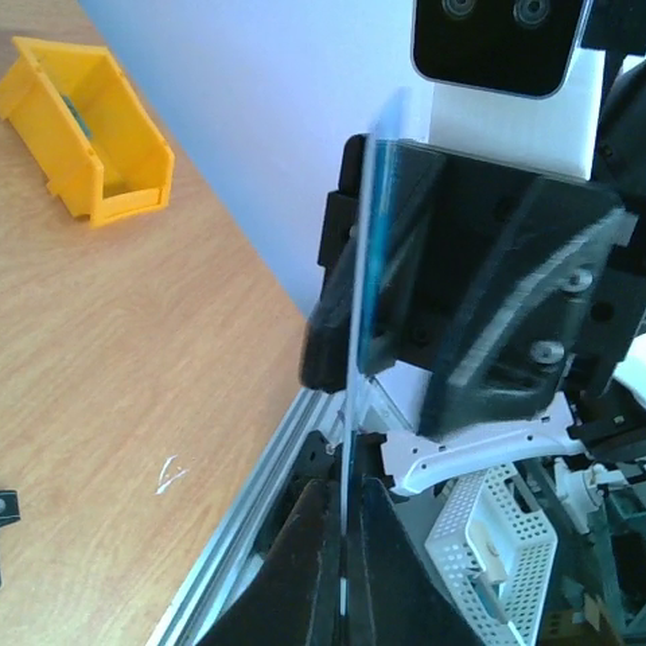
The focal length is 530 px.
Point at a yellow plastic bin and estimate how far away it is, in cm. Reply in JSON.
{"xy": [117, 158], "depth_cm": 61.9}
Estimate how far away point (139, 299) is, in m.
0.580
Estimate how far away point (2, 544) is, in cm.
38.3
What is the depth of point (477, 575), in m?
0.780
